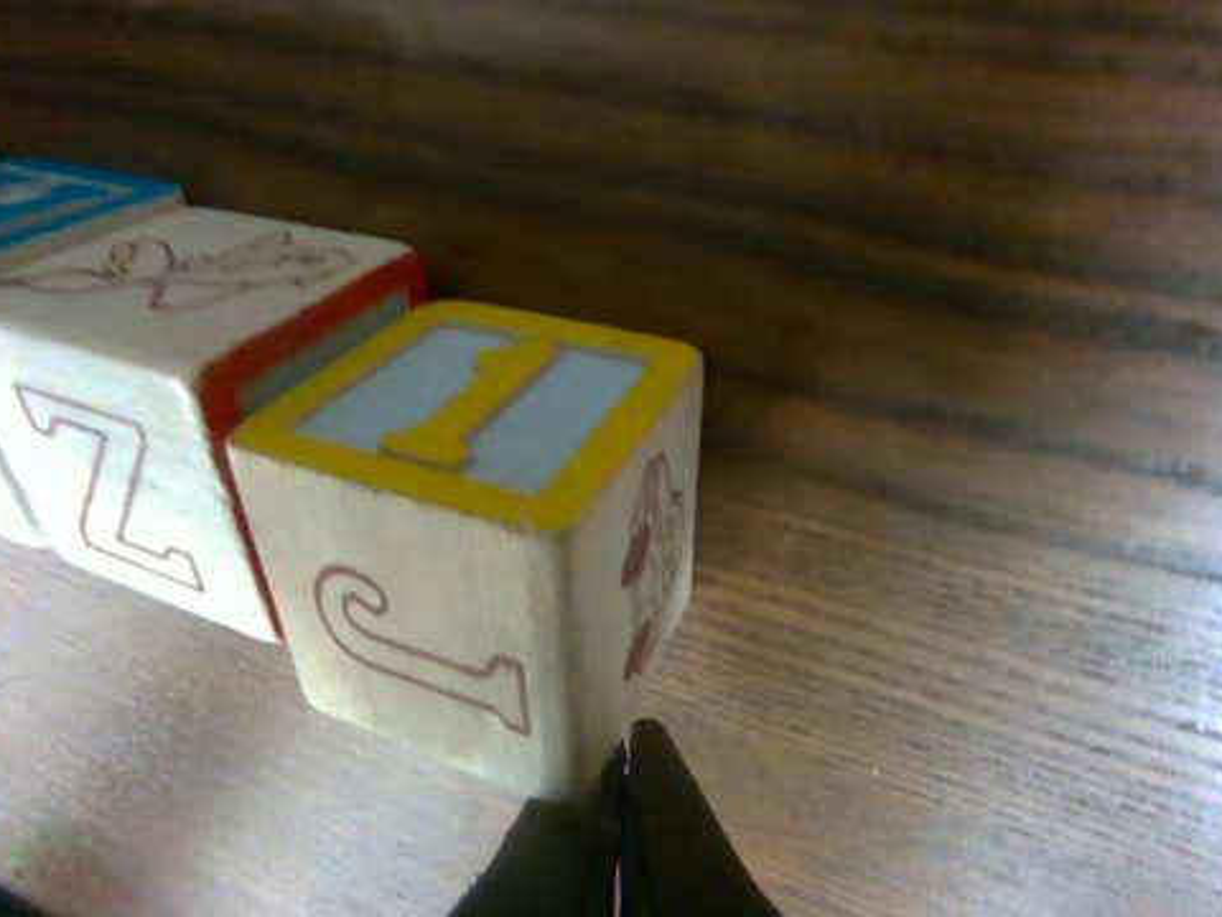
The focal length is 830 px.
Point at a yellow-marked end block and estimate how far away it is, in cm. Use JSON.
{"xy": [464, 472], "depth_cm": 6.2}
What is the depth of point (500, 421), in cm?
6.7
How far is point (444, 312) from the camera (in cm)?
8.2
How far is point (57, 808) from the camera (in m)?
0.248
